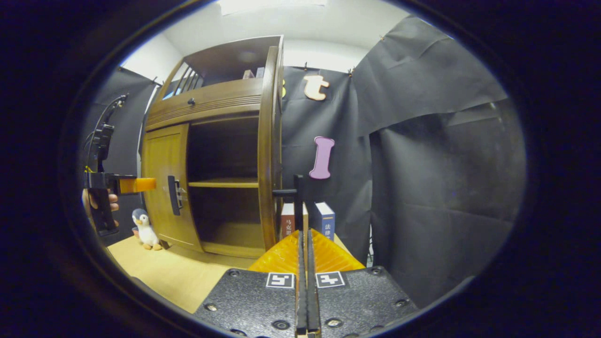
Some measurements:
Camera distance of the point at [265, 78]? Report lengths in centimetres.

~12.9 cm

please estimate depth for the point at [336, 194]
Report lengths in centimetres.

~115.6 cm

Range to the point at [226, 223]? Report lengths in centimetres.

~66.9 cm

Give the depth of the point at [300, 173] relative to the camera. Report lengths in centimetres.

~110.0 cm

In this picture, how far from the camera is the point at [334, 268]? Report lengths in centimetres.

~7.3 cm

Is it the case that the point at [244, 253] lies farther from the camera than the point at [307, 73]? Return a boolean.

False

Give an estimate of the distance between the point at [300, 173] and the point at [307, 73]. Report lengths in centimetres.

~102.8 cm

